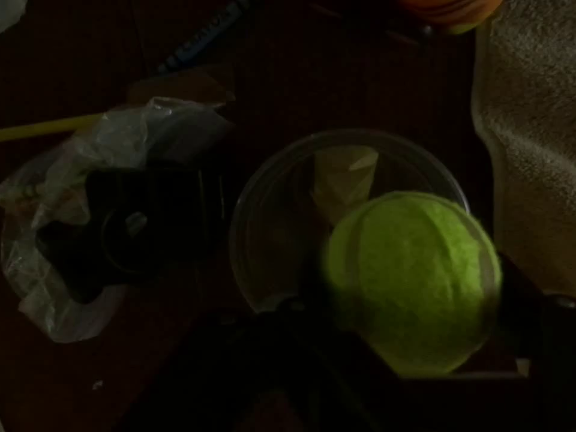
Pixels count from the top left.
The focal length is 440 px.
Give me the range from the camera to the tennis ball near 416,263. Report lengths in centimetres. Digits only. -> 13.2
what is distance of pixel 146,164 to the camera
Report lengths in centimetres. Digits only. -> 22.3
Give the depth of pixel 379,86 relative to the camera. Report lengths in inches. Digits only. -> 9.9
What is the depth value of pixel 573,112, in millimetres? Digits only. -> 240
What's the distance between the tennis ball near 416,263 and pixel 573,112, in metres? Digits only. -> 0.181
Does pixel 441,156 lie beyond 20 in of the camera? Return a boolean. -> false
